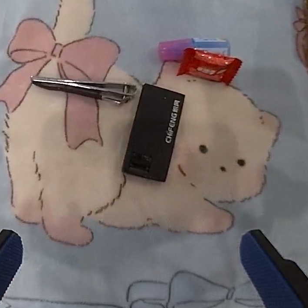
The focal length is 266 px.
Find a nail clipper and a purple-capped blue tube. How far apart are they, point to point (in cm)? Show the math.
Nail clipper: at (81, 87), depth ~ 17.8 cm
Purple-capped blue tube: at (191, 45), depth ~ 17.6 cm
Offset in the image plane ~ 8.4 cm
Depth offset = 17.8 - 17.6 = 0.2 cm
Distance = sqrt(offset in the image plane**2 + depth offset**2) = sqrt(8.4**2 + 0.2**2) = 8.4 cm
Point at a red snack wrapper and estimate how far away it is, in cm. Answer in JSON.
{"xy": [208, 66], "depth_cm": 17.4}
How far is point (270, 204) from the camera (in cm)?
19.7
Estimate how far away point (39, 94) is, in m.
0.177
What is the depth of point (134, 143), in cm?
17.7
